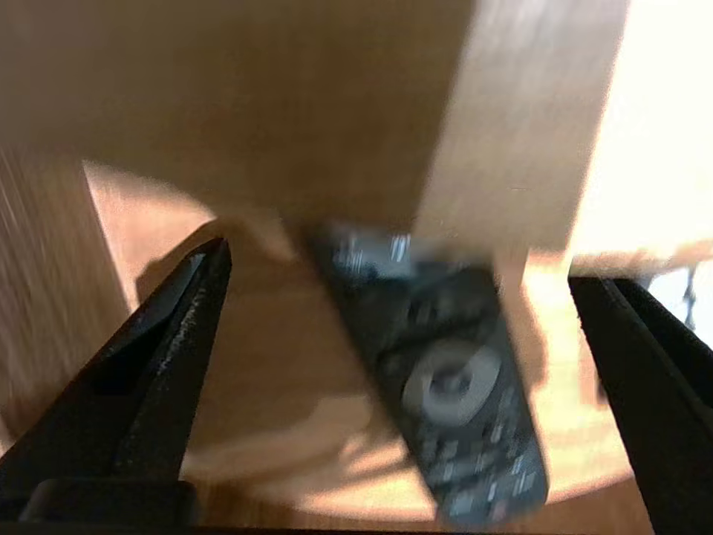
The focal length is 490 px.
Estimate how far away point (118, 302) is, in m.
0.147
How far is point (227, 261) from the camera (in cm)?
12.6
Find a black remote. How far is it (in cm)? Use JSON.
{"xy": [417, 303], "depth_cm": 14.6}
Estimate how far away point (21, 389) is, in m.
0.107
